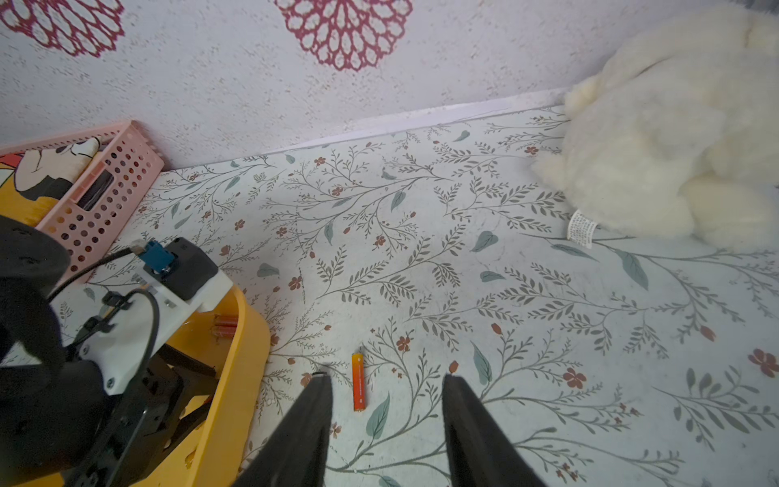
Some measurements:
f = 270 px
Prompt: how much further does the gripper need to advance to be level with the orange battery @ <358, 371>
Response: The orange battery @ <358, 371> is 106 mm ahead.

